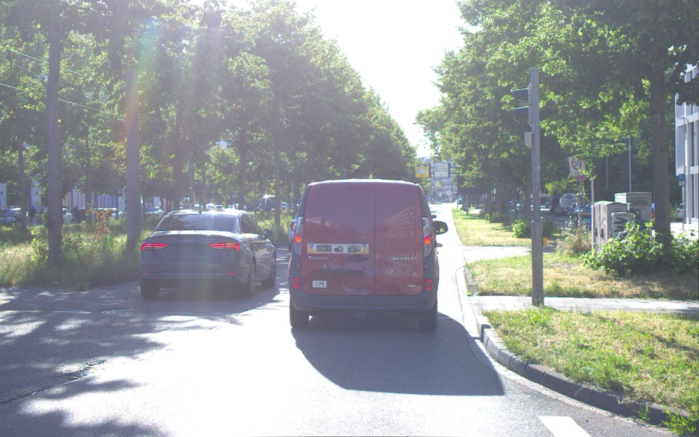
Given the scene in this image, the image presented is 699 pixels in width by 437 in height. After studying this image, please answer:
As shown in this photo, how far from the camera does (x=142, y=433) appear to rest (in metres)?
8.23

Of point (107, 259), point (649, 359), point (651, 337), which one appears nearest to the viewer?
point (649, 359)

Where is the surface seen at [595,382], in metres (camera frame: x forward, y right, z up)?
(10.14, 2.02, -1.36)

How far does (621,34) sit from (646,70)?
5.78 ft

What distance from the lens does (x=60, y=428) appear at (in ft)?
27.4

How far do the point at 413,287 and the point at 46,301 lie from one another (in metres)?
6.79

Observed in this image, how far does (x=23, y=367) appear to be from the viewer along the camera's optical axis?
1119 centimetres

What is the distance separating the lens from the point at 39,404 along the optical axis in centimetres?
936

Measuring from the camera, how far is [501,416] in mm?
9272

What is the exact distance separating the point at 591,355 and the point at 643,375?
1353 mm

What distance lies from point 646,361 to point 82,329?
681 centimetres

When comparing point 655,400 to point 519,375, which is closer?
point 655,400

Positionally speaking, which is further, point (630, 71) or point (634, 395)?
point (630, 71)

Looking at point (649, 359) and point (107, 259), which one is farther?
point (107, 259)

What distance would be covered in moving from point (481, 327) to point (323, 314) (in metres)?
2.50

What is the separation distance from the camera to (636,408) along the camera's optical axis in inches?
363

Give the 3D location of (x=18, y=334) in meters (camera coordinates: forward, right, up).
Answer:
(14.14, -3.73, -1.35)

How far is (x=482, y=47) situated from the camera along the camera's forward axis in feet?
203

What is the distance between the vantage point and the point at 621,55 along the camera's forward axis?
24004 mm

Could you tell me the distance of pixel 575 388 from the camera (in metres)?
10.3

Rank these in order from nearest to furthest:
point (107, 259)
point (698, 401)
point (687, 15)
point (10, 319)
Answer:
point (698, 401), point (10, 319), point (687, 15), point (107, 259)

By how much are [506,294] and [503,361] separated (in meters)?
7.96

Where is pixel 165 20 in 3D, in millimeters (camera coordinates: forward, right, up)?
(24976, -3629, 3845)
